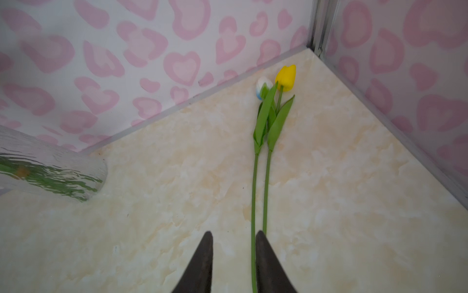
Could you estimate how far the stem at (254, 181) is from the camera?
=> Maybe 25.7 cm.
I need the width of the yellow tulip.
=> Somewhere near 3.2 cm.
Quick one: depth of the yellow tulip?
=> The depth is 29.5 cm.
